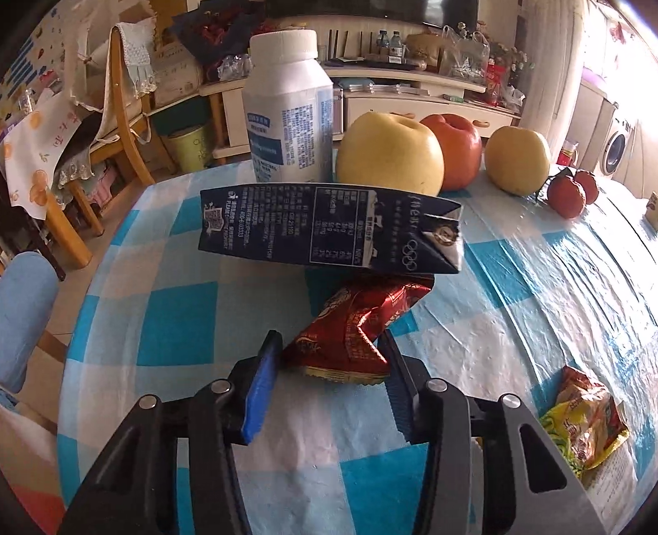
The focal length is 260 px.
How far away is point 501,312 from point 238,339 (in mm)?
158

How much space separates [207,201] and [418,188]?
0.404 feet

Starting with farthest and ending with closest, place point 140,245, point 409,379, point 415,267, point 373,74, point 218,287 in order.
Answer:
point 373,74, point 140,245, point 218,287, point 415,267, point 409,379

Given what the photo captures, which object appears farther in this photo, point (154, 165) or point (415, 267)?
point (154, 165)

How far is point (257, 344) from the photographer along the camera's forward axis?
127 millimetres

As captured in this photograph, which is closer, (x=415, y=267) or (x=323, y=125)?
(x=415, y=267)

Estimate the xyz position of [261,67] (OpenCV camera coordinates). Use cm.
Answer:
(-3.9, -11.4, 11.0)

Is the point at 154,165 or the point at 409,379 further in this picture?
the point at 154,165

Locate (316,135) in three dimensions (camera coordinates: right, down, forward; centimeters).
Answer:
(-0.8, -8.3, 14.5)

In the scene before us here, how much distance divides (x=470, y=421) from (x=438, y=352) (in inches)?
2.50

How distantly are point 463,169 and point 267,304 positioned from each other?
18.8cm

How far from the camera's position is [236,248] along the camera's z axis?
0.364 feet

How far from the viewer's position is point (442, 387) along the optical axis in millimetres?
70

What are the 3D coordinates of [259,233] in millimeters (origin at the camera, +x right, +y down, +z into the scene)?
(-30, -15, 108)

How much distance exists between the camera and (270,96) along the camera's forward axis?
117mm

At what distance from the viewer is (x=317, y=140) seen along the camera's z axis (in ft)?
0.49

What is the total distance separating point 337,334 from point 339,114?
116.4 centimetres

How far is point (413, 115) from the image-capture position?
1.07m

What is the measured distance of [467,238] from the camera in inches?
6.91

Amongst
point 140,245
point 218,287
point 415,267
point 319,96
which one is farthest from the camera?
point 140,245

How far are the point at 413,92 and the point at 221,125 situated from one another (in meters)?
0.94

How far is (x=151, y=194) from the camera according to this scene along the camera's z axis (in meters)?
0.23

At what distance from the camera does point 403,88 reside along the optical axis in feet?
3.30
